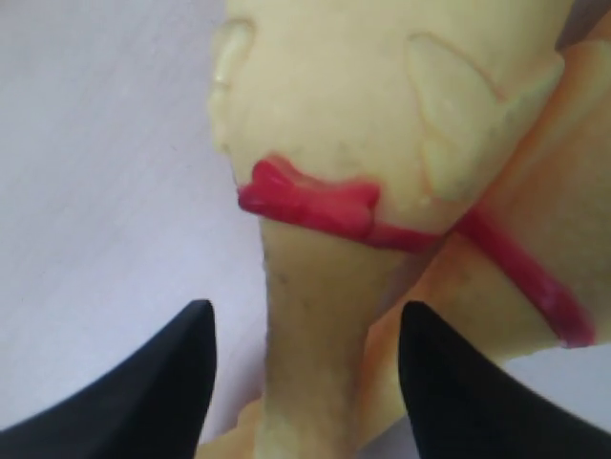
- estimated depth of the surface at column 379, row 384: 13 cm.
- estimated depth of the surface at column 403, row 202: 10 cm.
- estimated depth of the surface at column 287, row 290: 11 cm.
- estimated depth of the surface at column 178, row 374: 9 cm.
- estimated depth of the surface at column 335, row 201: 10 cm.
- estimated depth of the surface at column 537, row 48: 10 cm.
